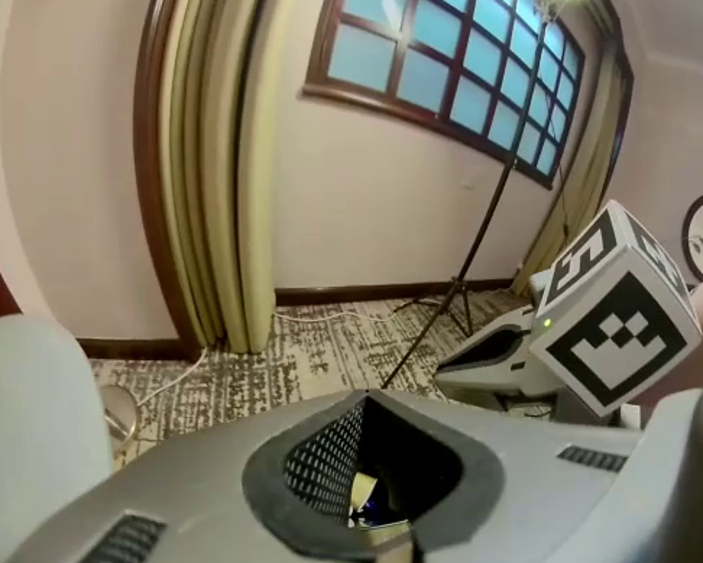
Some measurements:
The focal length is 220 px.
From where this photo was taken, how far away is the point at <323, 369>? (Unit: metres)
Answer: about 0.821 m
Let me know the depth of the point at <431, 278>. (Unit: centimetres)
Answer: about 130.5 cm
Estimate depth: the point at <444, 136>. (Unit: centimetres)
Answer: about 81.1 cm
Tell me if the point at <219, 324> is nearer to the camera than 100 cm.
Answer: yes
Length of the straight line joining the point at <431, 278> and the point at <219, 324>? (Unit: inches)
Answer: about 45.6 in
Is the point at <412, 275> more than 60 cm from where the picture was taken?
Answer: yes
